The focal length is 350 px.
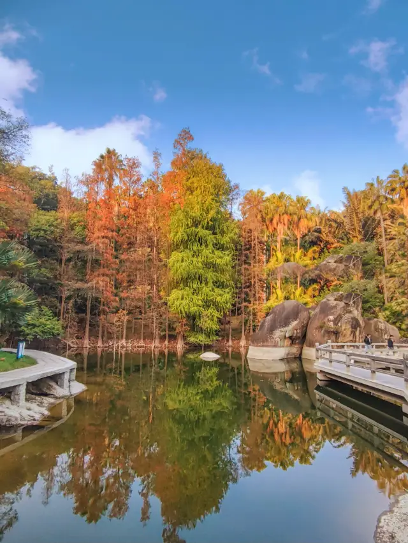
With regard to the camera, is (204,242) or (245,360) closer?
(245,360)

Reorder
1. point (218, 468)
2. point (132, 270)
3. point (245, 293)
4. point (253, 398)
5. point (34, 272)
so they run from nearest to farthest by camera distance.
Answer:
point (218, 468), point (253, 398), point (34, 272), point (132, 270), point (245, 293)

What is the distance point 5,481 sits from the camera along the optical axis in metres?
6.03

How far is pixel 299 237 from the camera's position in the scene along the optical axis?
107ft

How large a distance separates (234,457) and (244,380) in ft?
28.1

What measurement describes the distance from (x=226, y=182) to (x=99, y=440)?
24.7 metres

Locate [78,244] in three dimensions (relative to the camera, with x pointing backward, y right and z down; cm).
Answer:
(-2562, -926, -197)

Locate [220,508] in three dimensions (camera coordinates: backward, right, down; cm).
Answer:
(-558, 27, 381)

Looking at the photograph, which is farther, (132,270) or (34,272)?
(132,270)

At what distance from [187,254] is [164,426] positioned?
17914mm

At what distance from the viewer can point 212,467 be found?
700 centimetres

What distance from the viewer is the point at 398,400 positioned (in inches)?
385

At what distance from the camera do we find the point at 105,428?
8.95 metres

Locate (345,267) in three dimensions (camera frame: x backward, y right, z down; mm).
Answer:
(-28750, 11646, -368)

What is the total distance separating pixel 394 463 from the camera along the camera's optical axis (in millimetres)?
7031

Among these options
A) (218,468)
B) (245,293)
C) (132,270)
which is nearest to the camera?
(218,468)

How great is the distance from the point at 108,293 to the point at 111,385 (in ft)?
40.7

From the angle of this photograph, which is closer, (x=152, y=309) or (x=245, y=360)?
(x=245, y=360)

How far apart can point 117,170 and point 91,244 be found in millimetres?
6879

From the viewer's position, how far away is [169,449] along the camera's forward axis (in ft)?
25.5

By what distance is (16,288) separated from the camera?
11094 mm

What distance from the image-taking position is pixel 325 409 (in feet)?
37.6

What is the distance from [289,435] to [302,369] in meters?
11.0
